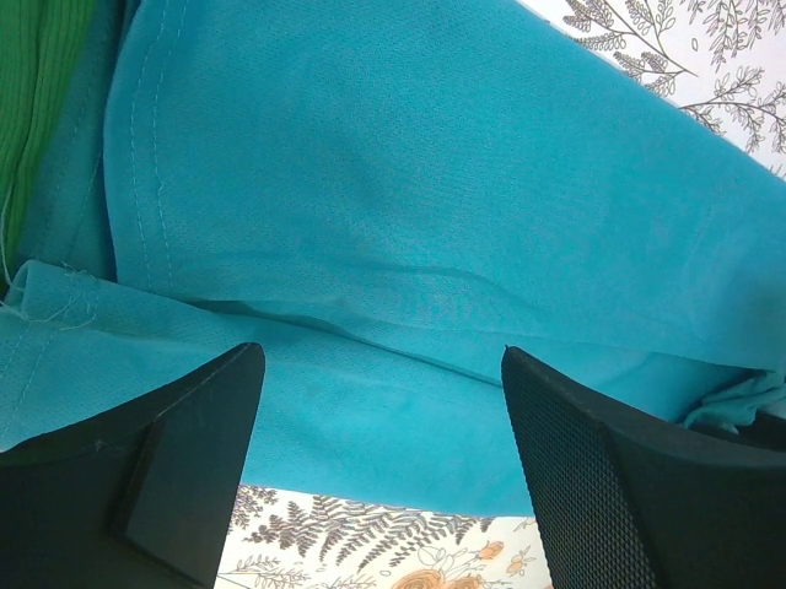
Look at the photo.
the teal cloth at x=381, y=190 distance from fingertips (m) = 0.066
